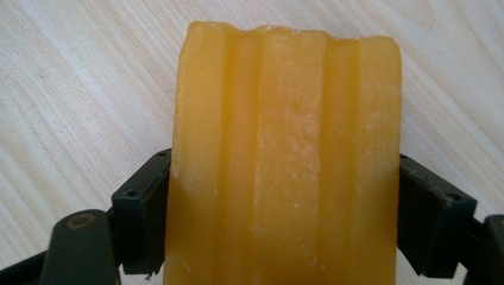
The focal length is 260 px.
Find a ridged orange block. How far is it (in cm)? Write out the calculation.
Position in the image: (285, 160)
Edge pixels: (171, 152), (398, 160)
Apparent size = √((398 − 171)² + (160 − 152)²) = 227 px
Real size ≈ 6.3 cm
Distance = focal length × real size ÷ apparent size = 260 × 6.3 ÷ 227 = 7.2 cm
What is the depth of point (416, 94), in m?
0.115
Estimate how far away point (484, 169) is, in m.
0.115
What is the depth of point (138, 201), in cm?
6.3
